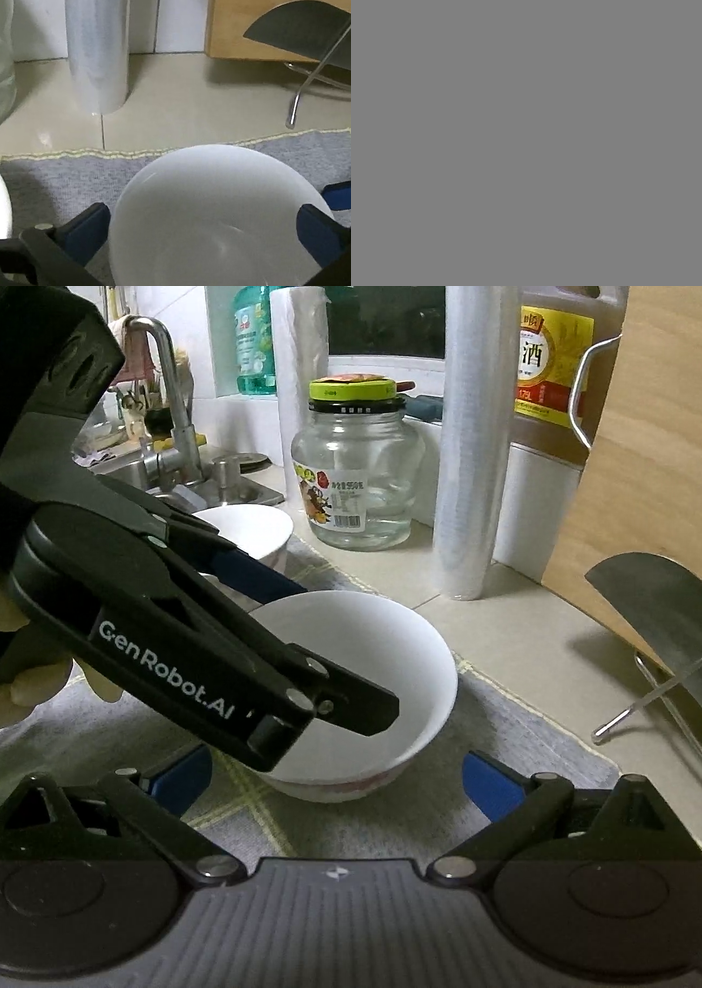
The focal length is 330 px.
Tell me if the grey mat at (x=66, y=182) is beyond 40 cm from the camera. Write 1 for yes and 0 for no.
Answer: 0
What is the distance between the camera and the cleaver at (x=313, y=29)? Use a full sentence.
Answer: The distance from the camera to the cleaver at (x=313, y=29) comes out to 22.6 cm.
Is the white bowl at (x=217, y=222) nearer to the camera than pixel (x=339, y=115), or the other way round? Answer in a sentence.
Answer: Between pixel (x=339, y=115) and the white bowl at (x=217, y=222), the lens is nearest to the white bowl at (x=217, y=222).
How far is pixel (x=48, y=168) from where the picture was taken? Tell me briefly.
Answer: In camera coordinates, pixel (x=48, y=168) has a depth of 21.8 cm.
